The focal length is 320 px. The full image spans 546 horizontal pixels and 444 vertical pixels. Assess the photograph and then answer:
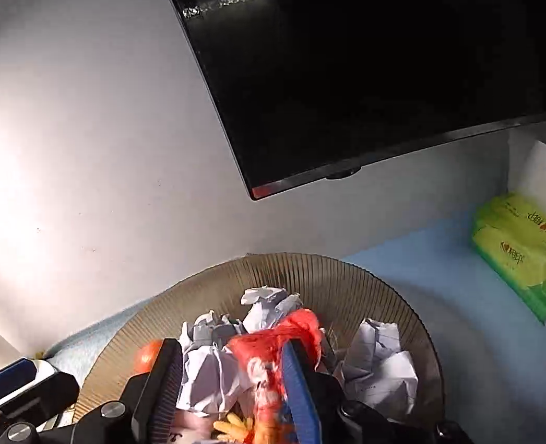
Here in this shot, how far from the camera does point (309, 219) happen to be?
13.42 inches

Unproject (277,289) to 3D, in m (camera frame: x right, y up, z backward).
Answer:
(0.005, -0.057, -0.271)

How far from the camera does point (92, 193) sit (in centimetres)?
27.7

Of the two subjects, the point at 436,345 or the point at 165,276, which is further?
the point at 165,276

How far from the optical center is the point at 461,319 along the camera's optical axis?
0.259m

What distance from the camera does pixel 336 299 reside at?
24.9 cm

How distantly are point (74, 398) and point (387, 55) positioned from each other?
0.843ft

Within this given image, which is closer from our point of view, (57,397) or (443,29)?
(57,397)

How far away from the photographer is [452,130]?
0.652 feet

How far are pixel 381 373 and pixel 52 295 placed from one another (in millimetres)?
366

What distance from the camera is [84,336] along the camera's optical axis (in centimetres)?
35.3

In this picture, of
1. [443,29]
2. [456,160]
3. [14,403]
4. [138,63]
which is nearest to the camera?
[14,403]

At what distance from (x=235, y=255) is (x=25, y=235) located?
239 mm

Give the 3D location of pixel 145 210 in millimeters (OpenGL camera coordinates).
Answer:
(-124, 13, -299)

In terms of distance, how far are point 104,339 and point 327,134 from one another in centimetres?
35.8

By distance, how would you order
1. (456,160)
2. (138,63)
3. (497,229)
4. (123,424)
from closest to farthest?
1. (123,424)
2. (138,63)
3. (497,229)
4. (456,160)

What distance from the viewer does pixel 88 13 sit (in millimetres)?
199

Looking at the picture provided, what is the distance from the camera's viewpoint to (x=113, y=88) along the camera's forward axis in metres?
0.237

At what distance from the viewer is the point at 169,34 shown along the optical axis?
8.93 inches

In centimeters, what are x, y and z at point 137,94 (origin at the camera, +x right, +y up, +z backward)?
(-11.2, 11.4, -24.5)

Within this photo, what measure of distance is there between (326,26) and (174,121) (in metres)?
0.163

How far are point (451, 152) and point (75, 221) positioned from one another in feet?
1.375

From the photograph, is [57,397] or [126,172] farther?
[126,172]
